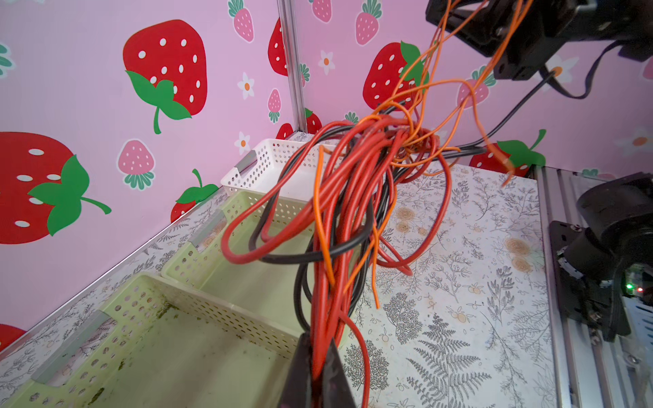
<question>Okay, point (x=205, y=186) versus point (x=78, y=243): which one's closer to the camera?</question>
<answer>point (x=78, y=243)</answer>
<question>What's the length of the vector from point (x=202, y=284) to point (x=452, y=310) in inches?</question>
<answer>16.8</answer>
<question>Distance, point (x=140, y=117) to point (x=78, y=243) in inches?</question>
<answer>10.1</answer>
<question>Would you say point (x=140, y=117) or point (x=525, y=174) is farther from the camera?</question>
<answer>point (x=525, y=174)</answer>
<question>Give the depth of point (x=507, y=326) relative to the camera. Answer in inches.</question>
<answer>13.1</answer>
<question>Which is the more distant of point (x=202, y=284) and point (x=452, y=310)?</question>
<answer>point (x=202, y=284)</answer>
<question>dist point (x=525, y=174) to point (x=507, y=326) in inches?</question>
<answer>18.4</answer>
